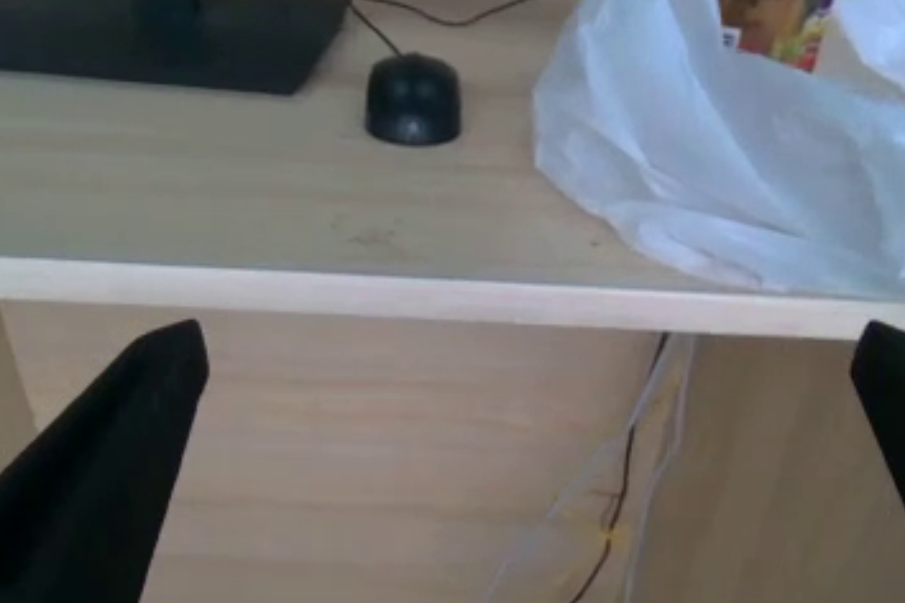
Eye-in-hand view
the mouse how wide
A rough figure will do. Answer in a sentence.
Measured across, the mouse comes to 5 cm.
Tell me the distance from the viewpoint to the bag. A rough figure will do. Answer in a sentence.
Relative to the camera, the bag sits at a depth of 31 cm.
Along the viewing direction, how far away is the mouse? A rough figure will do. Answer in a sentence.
From where the picture was taken, the mouse is about 43 cm away.
